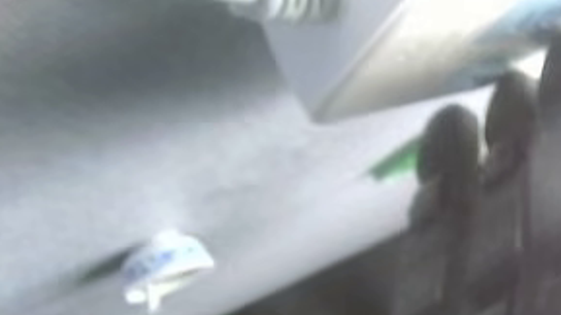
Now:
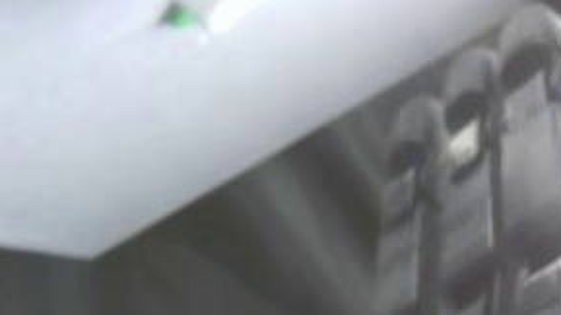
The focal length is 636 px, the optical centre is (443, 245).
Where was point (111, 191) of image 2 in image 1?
[258, 279]
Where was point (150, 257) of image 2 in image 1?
out of view
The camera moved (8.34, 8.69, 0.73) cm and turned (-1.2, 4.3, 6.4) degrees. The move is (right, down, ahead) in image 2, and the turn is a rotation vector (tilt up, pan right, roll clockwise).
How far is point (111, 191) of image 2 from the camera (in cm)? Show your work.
Same point in image 1: (258, 279)
Lens distortion: small
With the camera's turn undone = (258, 279) rotated by (1.2, -4.3, -6.4) degrees = (210, 290)
Shift in x = 210 - 111 = 99 px
Pixels from centre = 210 - 443 = -233 px
Depth = (focal length × move right - pixels from centre × move ahead) / shift = (636 × 8.34 - (-233) × 0.73) / 99 = (5304.24 - (-170.09)) / 99 = 5474.33 / 99 = 55.3 cm
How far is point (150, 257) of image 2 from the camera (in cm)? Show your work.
Same point in image 1: out of view, so can't triangulate
Depth ≈ 73.6 cm
